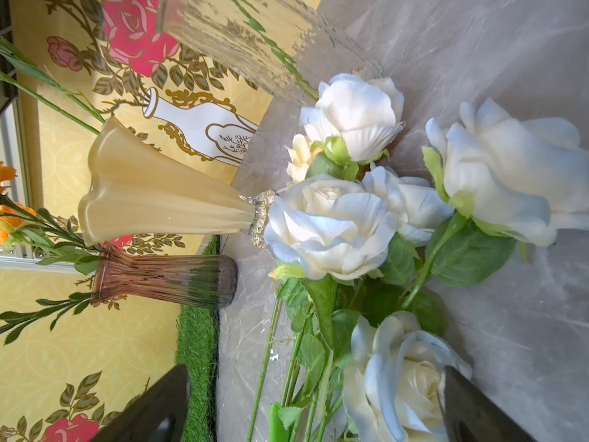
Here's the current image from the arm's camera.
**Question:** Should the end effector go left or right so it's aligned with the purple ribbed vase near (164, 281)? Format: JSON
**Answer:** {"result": "left"}

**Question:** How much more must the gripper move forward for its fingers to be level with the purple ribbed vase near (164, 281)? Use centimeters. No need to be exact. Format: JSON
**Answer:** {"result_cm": 30}

